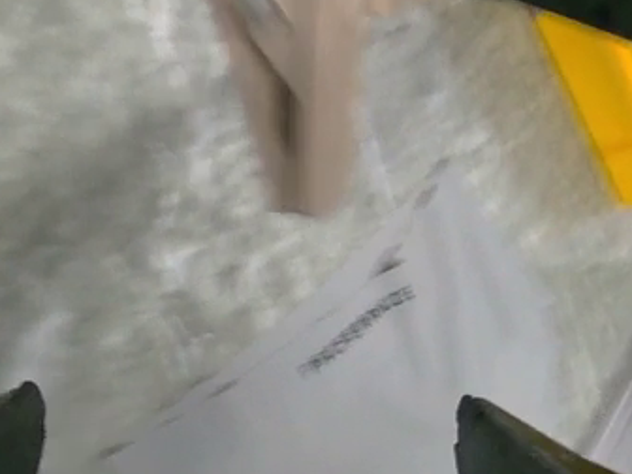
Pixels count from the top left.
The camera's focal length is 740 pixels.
The spot at 142,279 appears at a camera distance of 334 mm.
The spot at 326,309 appears at a camera distance of 392 mm.
In camera coordinates, the spot at 160,113 has a depth of 354 mm.
The spot at 155,147 has a depth from the camera of 350 mm.
The camera depth at the spot at 384,181 is 432 mm.
From the viewpoint of this photo, the spot at 597,211 is 551 mm away.
